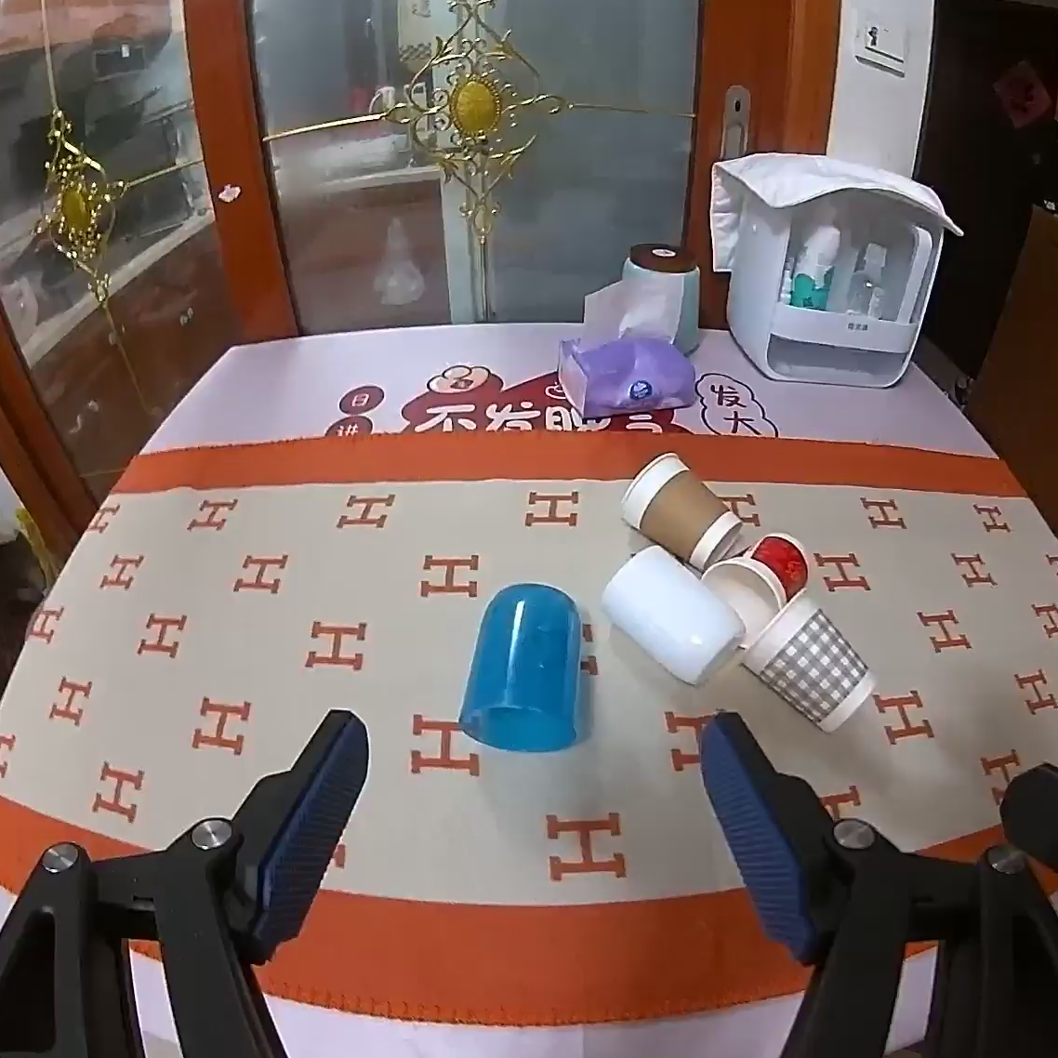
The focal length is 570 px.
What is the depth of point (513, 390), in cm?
68.4
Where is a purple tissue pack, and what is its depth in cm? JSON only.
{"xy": [631, 375], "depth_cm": 61.4}
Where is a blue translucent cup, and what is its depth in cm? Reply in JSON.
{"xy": [528, 652], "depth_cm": 36.7}
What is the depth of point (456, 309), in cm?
84.6
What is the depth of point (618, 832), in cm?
33.8
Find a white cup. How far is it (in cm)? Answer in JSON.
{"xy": [656, 601], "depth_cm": 39.8}
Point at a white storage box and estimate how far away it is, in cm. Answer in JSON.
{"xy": [771, 203], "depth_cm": 51.7}
